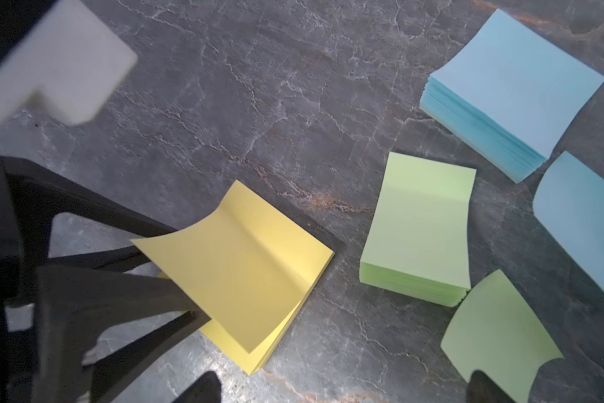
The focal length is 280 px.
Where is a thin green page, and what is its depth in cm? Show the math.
Position in the image: (497, 340)
Endpoints: (463, 376), (537, 318)
Size in pixels = √((537 - 463)² + (376 - 318)²) = 94 px
True size ≈ 5.0 cm
Distance = focal length · true size / size in pixels = 280 · 5.0 / 94 = 14.9 cm
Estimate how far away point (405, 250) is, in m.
0.14
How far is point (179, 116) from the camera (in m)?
0.20
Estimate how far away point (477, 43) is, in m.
0.18
